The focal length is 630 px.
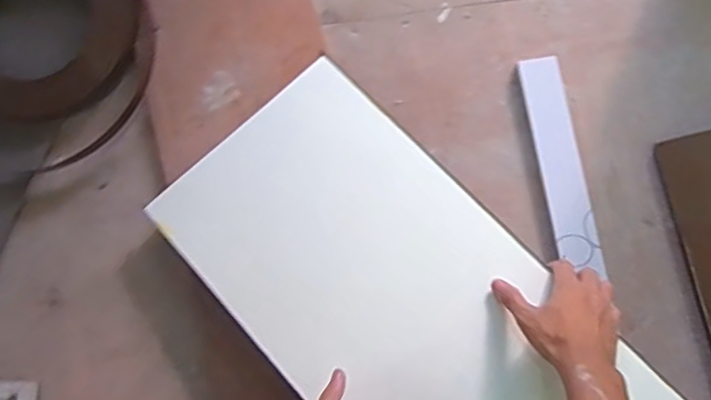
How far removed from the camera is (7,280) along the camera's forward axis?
852mm

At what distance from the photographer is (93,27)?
86.3cm

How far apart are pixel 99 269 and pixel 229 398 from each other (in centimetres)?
23.8

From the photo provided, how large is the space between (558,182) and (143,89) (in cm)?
55.1

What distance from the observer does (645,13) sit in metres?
0.816

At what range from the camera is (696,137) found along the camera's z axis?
773 mm

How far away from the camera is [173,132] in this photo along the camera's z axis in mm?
842

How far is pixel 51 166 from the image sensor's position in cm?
84.6

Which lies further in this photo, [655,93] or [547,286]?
[655,93]

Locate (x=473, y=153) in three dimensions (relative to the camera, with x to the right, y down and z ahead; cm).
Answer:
(15.7, -6.3, 82.2)

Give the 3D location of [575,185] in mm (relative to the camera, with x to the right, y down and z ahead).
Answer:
(280, -20, 787)

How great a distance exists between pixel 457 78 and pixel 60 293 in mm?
585

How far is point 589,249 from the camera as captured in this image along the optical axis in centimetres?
77.9

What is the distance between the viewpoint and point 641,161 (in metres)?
0.801

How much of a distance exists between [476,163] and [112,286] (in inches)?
19.42

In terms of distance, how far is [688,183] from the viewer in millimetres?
779

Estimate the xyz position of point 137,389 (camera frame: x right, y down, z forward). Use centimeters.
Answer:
(-26.2, 22.6, 82.9)

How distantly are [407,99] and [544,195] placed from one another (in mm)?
218

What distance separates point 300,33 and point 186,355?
16.97 inches

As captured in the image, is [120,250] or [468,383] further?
[120,250]
